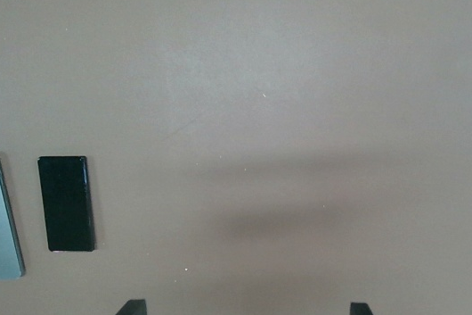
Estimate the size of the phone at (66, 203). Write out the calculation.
Real size ≈ 15.6 cm
Edge pixels: (61, 156), (71, 250)
Size in the image = √((71 - 61)² + (250 - 156)²) = 95 px
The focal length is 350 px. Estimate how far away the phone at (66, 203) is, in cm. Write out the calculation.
Depth = focal length × real size / size in the image = 350 × 15.6 / 95 = 57.5 cm
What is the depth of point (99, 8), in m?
0.496
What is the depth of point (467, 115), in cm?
55.1
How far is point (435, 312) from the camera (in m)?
0.623
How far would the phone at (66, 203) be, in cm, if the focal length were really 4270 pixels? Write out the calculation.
Depth = focal length × real size / size in the image = 4270 × 15.6 / 95 = 701.2 cm
